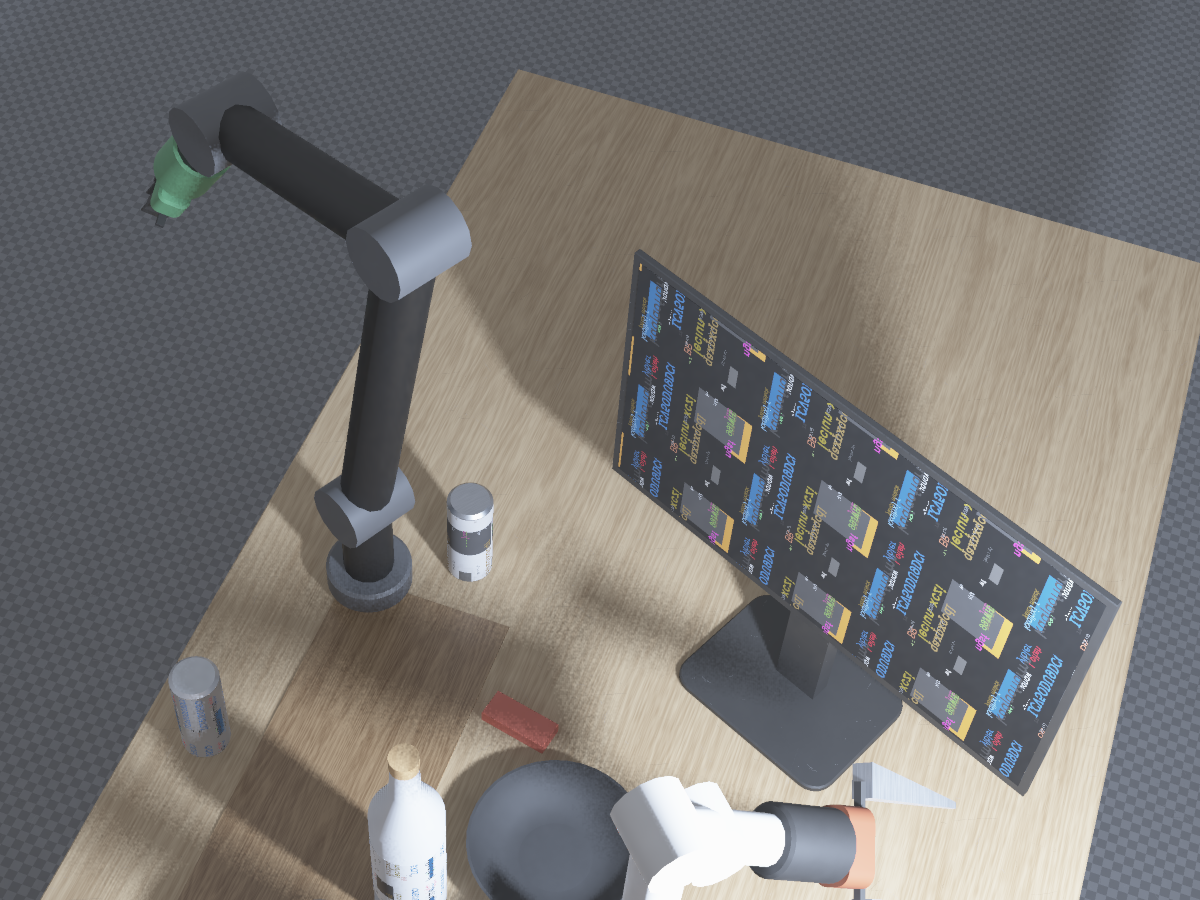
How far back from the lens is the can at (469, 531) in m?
2.19 m

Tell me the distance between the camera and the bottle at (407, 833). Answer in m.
1.85 m

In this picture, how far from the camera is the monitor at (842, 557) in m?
1.96 m

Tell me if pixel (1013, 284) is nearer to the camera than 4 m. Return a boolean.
True

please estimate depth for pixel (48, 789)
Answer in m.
3.10 m

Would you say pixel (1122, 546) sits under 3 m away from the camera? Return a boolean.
True

